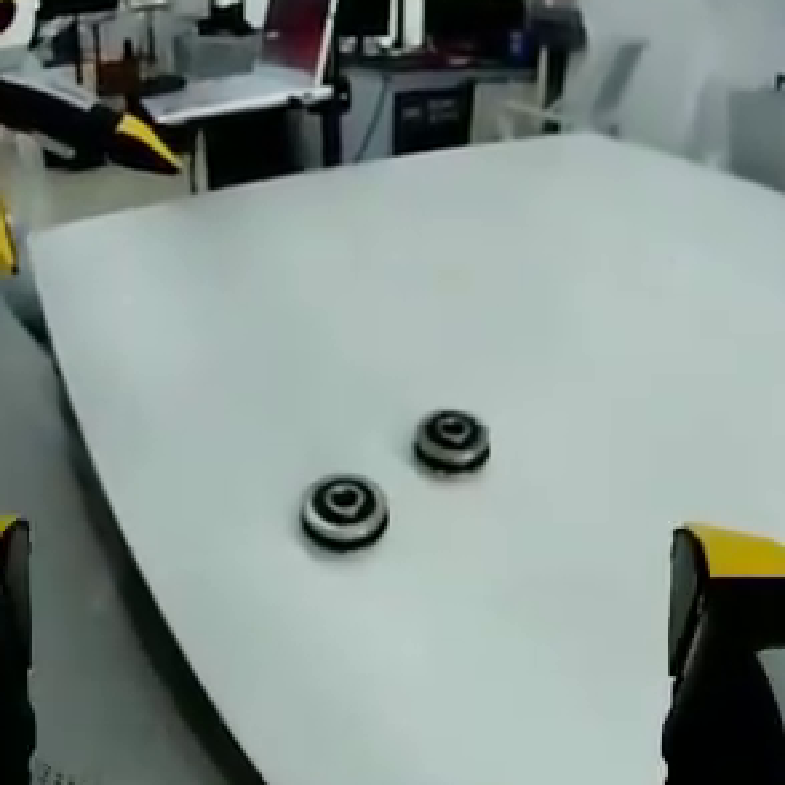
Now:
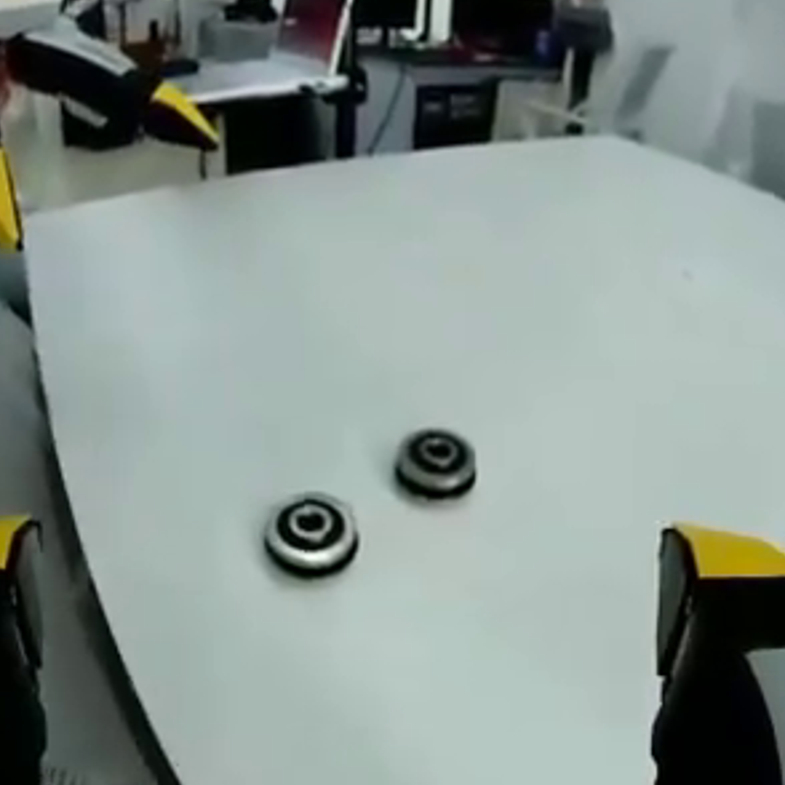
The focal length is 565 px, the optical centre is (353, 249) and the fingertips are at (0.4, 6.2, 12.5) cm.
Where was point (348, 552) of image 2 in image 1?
[379, 526]
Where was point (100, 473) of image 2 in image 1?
[135, 471]
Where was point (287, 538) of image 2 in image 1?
[323, 513]
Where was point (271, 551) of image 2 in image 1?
[307, 527]
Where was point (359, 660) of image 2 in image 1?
[397, 624]
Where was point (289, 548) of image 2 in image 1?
[325, 523]
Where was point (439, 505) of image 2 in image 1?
[457, 480]
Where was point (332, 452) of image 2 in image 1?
[354, 434]
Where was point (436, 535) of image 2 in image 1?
[457, 509]
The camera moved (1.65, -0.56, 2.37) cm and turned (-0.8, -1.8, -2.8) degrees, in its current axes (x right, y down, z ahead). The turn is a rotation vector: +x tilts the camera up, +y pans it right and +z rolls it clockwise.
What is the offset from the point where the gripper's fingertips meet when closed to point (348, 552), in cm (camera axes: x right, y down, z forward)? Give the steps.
In image 1: (379, 526)
Lens distortion: too large to triangulate
Depth ≈ 22.5 cm
Right of the camera ≈ -0.2 cm
Down from the camera ≈ 13.4 cm
From the fingertips = (right, down, depth) - fingertips = (-0.2, 13.4, 22.5) - (0.4, 6.2, 12.5) = (-0.6, 7.2, 10.0) cm
Is that point where the fingertips would close? no
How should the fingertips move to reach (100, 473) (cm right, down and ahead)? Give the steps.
In image 1: (135, 471)
Lens distortion: too large to triangulate
Depth ≈ 26.7 cm
Right of the camera ≈ -13.7 cm
Down from the camera ≈ 12.2 cm
From the fingertips = (right, down, depth) - fingertips = (-13.7, 12.2, 26.7) - (0.4, 6.2, 12.5) = (-14.1, 6.0, 14.2) cm
Is that point where the fingertips would close? no
